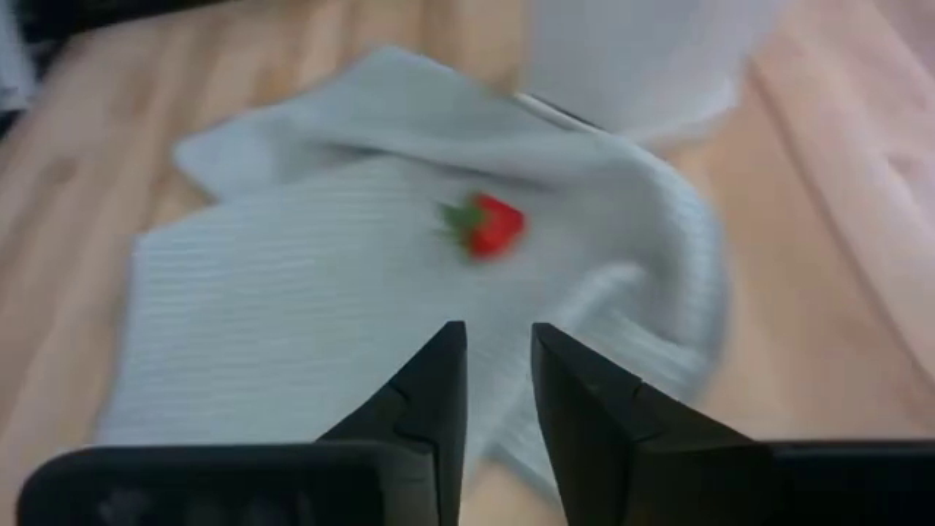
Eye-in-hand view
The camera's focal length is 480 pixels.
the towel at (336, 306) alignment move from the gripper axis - 7.9 centimeters left, 5.7 centimeters down
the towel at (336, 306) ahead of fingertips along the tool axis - 13.4 centimeters
